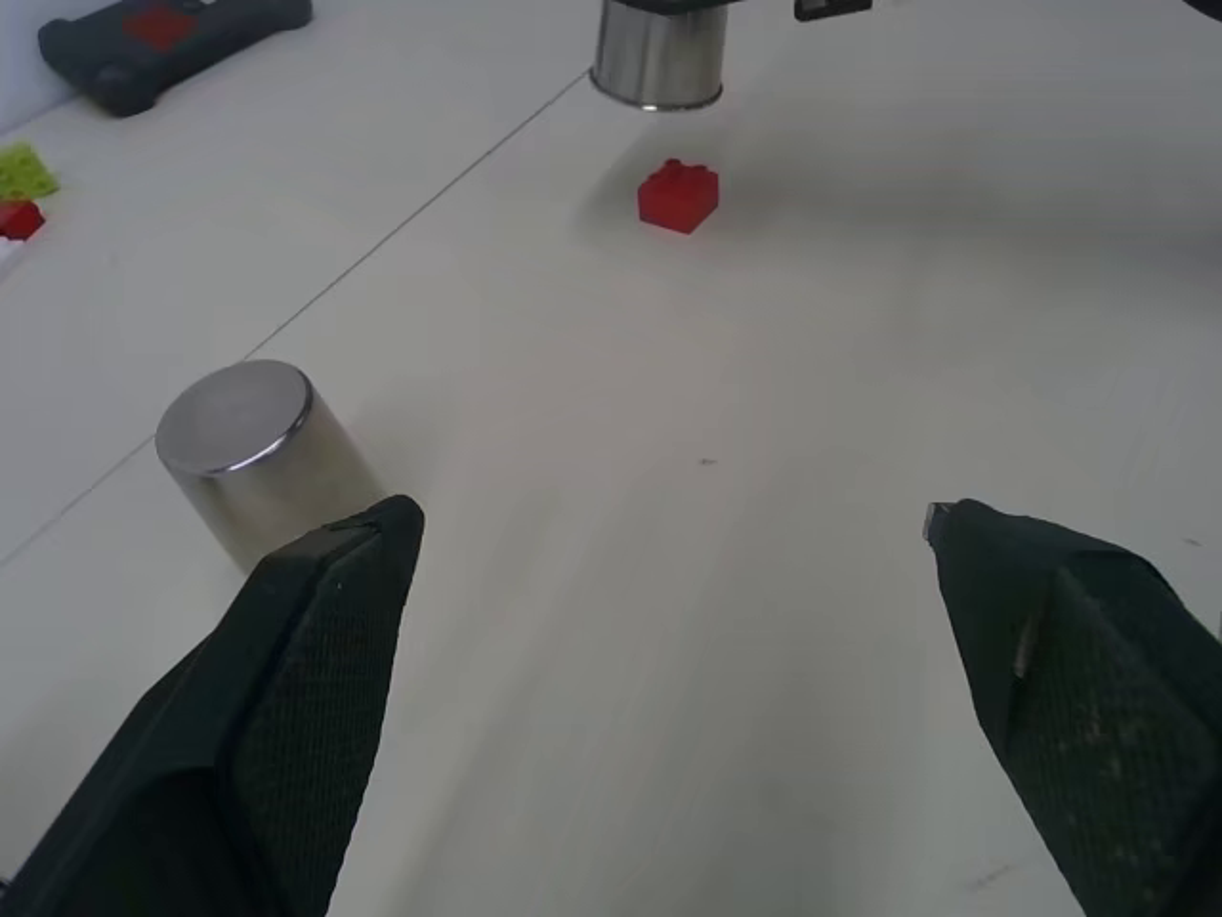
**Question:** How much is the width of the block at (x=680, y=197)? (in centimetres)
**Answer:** 4 centimetres.

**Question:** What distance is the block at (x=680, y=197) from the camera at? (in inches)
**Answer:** 14 inches.

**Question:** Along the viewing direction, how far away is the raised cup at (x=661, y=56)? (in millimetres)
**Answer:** 302 millimetres.

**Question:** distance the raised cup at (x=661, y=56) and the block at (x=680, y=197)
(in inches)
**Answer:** 3 inches.

